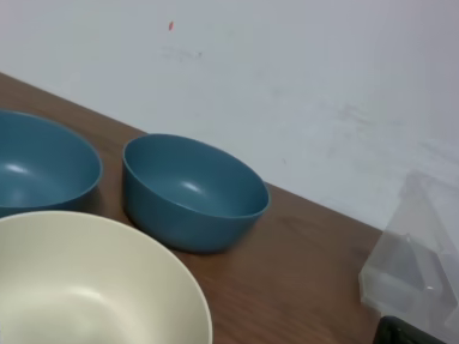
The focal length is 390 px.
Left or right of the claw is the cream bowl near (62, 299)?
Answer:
left
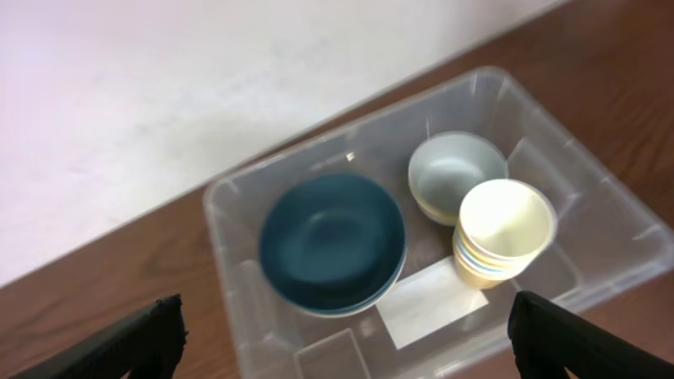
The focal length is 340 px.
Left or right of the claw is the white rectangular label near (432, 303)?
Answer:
right
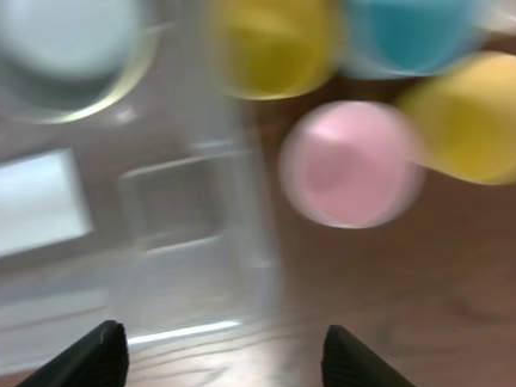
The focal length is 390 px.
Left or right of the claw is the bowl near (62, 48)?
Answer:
left
